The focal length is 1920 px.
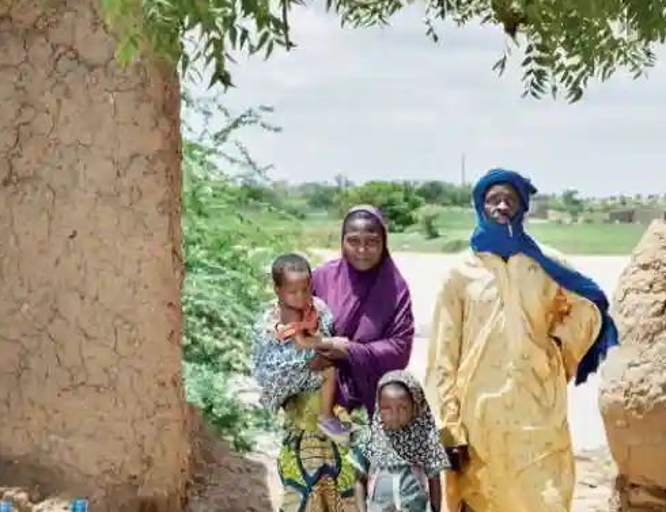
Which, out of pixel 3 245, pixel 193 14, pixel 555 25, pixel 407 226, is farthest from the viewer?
pixel 407 226

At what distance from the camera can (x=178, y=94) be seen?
909 cm

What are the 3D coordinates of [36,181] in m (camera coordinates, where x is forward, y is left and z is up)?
(8.71, 1.34, 0.34)

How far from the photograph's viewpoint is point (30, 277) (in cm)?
869

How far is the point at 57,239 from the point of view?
8.69 metres

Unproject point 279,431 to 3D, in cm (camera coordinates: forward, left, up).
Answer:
(715, 20, -65)

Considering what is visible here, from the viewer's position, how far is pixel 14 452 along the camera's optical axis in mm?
8686

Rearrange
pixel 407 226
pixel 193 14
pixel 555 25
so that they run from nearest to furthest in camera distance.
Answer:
pixel 193 14, pixel 555 25, pixel 407 226

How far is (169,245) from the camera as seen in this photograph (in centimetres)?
883

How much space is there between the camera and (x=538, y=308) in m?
6.67

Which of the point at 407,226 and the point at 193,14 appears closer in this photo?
the point at 193,14

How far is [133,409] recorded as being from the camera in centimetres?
878

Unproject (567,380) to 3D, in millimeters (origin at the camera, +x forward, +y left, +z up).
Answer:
(6826, -837, -446)

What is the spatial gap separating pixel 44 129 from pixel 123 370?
1.14 meters

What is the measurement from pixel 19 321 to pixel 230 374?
3.68 m

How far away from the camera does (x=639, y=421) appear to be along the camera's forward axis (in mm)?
8456

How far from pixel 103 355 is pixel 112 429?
346 mm

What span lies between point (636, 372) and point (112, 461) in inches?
94.7

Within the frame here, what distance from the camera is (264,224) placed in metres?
13.3

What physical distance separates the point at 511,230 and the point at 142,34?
190 centimetres

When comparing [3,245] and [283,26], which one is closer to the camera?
[283,26]

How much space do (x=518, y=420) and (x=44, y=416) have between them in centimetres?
285

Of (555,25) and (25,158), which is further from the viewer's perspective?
(25,158)
